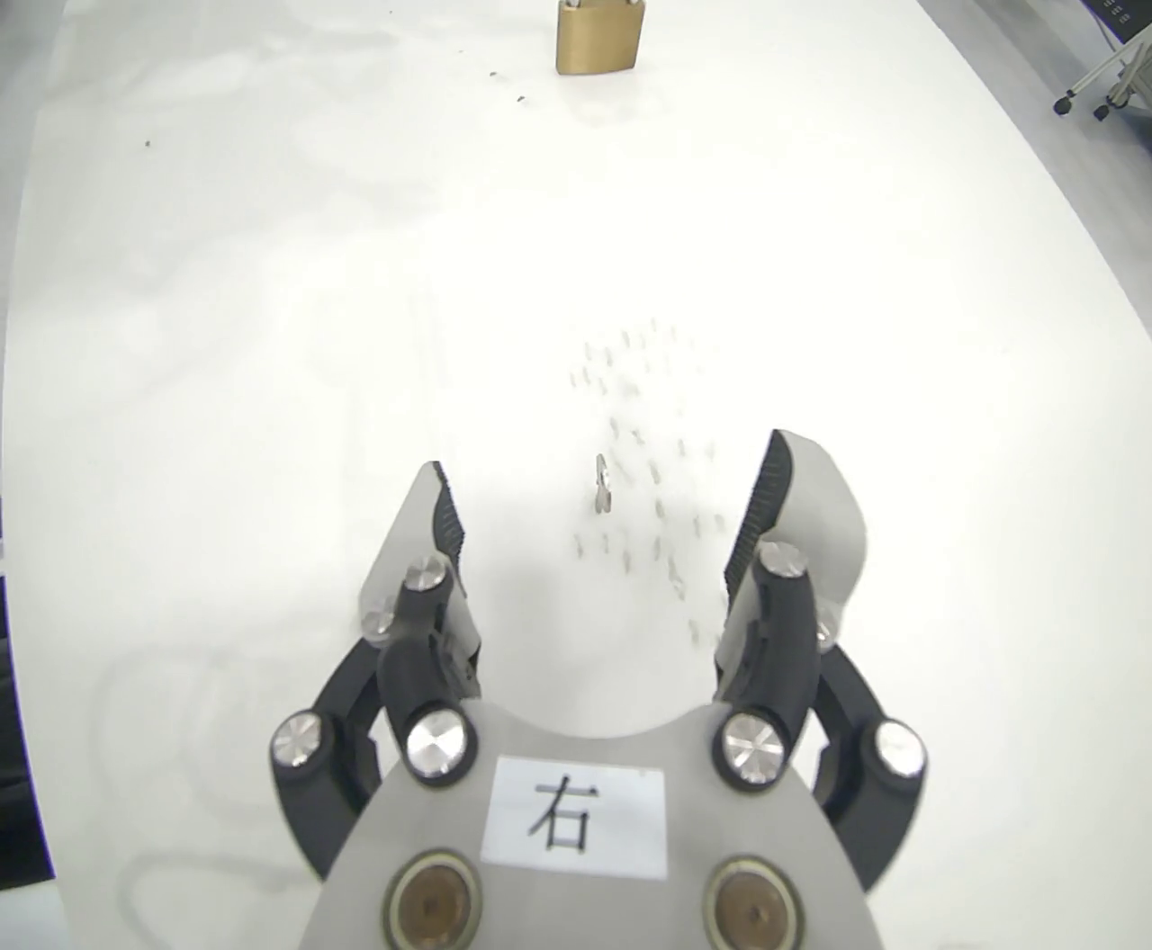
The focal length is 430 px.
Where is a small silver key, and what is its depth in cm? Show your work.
Location: (603, 485)
Opposite edges: (603, 456), (603, 513)
Span in the image = 513 − 456 = 57 px
Real span ≈ 2.2 cm
Depth = focal length × real span ÷ span in the image = 430 × 2.2 ÷ 57 = 16.6 cm
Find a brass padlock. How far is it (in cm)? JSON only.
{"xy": [598, 40], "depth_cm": 21.1}
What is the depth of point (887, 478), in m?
0.179
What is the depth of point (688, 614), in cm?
15.7
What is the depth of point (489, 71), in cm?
22.1
